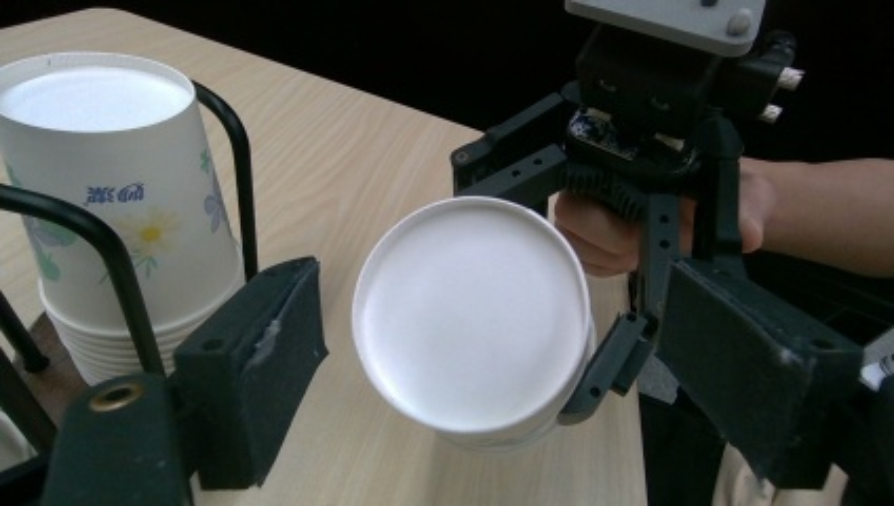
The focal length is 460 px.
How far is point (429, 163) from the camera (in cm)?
42.8
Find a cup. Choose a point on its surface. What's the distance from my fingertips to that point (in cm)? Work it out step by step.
Where the fingertips would meet: pixel (486, 283), depth ≈ 11.4 cm
Cup: pixel (473, 319), depth ≈ 10.2 cm
Forward = object depth - fingertip depth = 10.2 - 11.4 = -1.2 cm
Right of the fingertips ≈ -0.4 cm
Down from the fingertips ≈ 0.7 cm
Distance = sqrt(forward^2 + right^2 + down^2) = sqrt((-1.2)^2 + (-0.4)^2 + 0.7^2) = 1.4 cm
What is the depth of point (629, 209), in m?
0.171
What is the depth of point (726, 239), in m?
0.148
